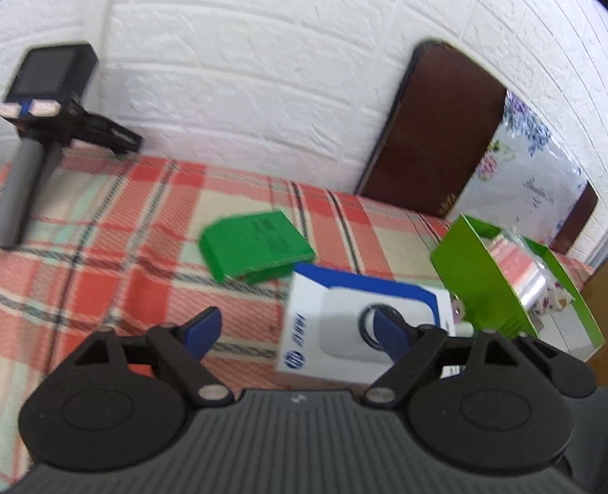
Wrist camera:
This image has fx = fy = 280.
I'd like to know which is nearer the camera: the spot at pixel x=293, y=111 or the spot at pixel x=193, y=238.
The spot at pixel x=193, y=238
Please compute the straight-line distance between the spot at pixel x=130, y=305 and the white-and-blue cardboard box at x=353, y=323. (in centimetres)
13.7 centimeters
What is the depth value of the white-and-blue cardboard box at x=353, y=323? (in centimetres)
15.9 centimeters
